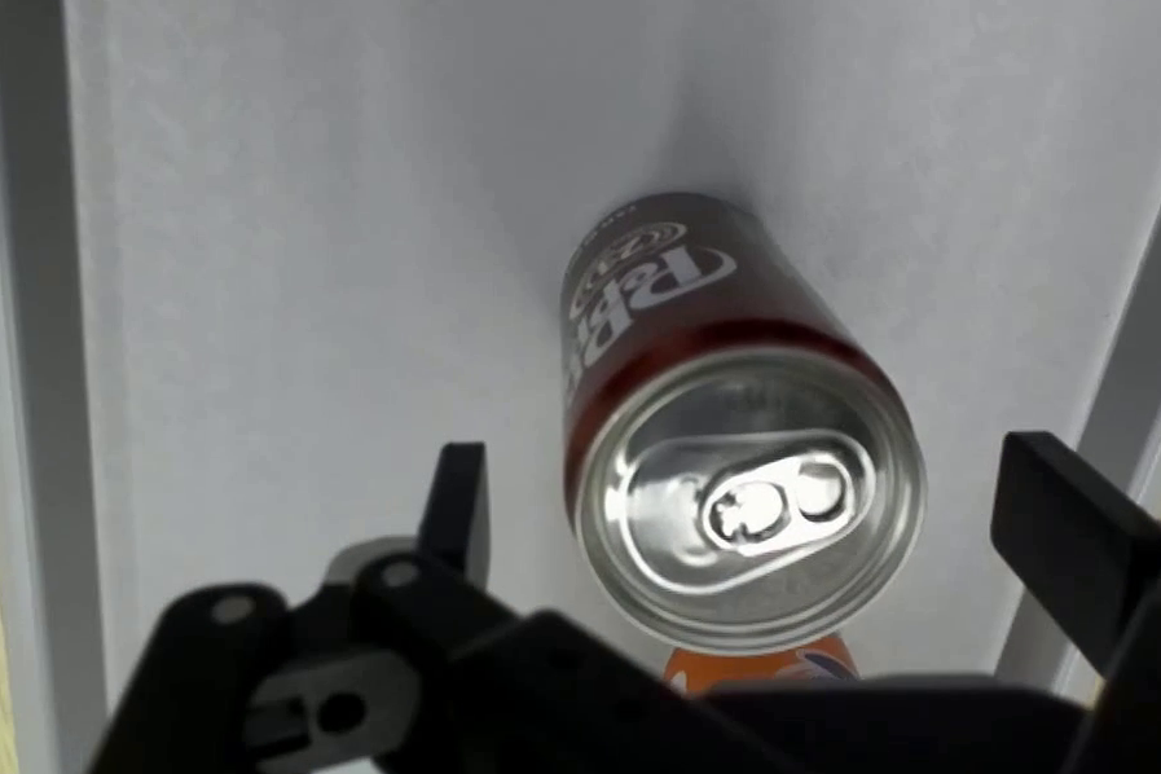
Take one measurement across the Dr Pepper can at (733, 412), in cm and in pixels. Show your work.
Actual size ≈ 5.2 cm
Edge pixels: (579, 540), (839, 326)
Size in pixels = √((839 − 579)² + (540 − 326)²) = 337 px
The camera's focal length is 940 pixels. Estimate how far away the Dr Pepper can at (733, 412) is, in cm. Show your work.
Depth = focal length × actual size ÷ size in pixels = 940 × 5.2 ÷ 337 = 14.5 cm
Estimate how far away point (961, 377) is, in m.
0.251
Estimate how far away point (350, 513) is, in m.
0.265
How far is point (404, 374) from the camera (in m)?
0.250
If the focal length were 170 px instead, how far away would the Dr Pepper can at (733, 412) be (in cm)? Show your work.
Depth = focal length × actual size ÷ size in pixels = 170 × 5.2 ÷ 337 = 2.6 cm
